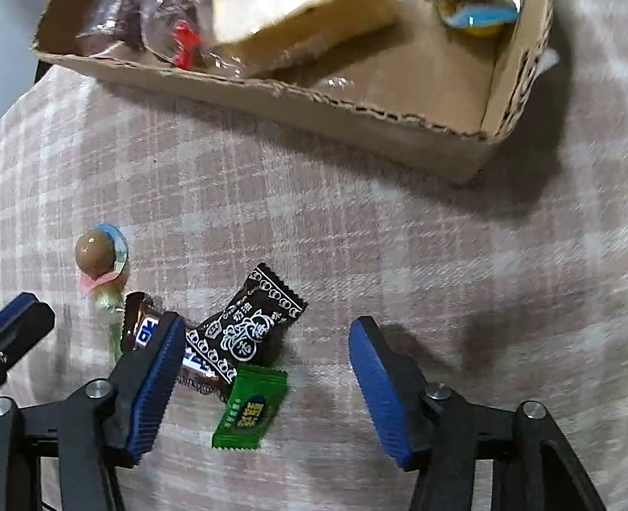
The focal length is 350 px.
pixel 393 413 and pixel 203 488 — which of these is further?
pixel 203 488

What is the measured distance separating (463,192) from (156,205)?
153 mm

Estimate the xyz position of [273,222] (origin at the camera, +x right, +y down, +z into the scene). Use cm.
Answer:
(-1.8, -1.5, 15.7)

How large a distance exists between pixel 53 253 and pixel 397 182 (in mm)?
232

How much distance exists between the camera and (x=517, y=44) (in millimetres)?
91

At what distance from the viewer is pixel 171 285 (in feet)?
0.566

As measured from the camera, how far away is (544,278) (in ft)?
0.409

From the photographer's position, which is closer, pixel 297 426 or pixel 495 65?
pixel 495 65

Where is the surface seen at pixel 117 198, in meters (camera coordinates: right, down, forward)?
(-0.117, -0.033, 0.184)

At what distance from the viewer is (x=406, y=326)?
14.1 centimetres

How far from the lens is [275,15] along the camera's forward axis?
11.1cm

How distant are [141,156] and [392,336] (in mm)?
163

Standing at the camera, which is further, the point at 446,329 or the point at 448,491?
the point at 446,329

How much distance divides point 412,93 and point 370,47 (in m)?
0.029

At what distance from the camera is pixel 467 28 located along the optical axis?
4.31 inches

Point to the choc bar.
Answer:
(148, 327)

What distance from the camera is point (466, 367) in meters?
0.133

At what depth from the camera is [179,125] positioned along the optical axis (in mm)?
171
